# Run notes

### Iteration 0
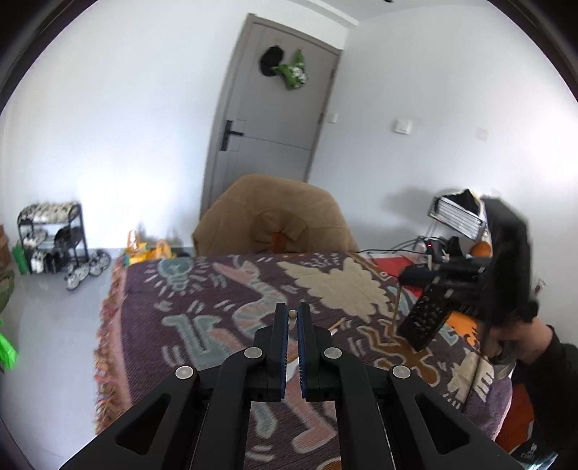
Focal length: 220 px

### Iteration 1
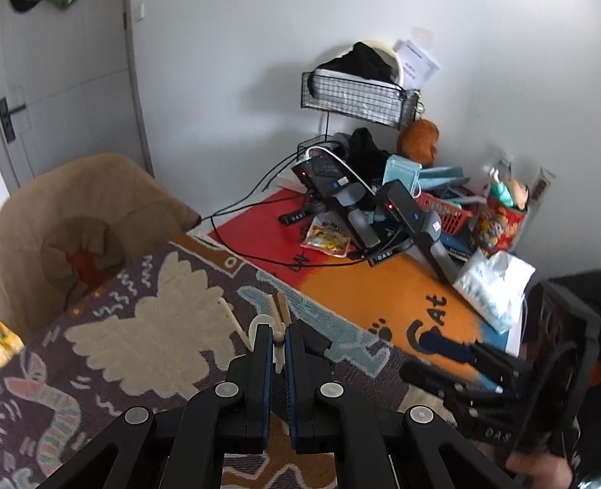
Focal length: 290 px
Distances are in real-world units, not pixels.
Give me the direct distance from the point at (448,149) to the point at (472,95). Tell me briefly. Somewhere around 6.1 inches.
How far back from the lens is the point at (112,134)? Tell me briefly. 51.0 inches or so.
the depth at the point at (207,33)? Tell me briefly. It's 33.1 inches away.
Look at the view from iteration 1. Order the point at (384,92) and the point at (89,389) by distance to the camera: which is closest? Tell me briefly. Looks like the point at (89,389).
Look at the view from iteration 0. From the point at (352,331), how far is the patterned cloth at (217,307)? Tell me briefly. They're about 9.9 inches apart.
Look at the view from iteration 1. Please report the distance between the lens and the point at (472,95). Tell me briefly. The point at (472,95) sits about 20.7 inches away.
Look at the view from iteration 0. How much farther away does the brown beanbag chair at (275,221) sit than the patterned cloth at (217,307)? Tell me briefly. Depth difference is 15.8 inches.
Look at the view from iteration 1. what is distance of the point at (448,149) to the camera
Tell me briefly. It's about 24.9 inches away.
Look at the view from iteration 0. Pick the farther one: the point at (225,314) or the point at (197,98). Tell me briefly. The point at (197,98) is deeper.
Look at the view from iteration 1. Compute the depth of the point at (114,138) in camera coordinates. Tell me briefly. Around 51.8 inches.
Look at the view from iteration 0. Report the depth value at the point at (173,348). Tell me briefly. It's roughly 10.4 inches from the lens.
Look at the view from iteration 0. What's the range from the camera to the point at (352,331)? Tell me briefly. It's 15.4 inches away.
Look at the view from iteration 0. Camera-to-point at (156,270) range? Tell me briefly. Looks like 15.7 inches.
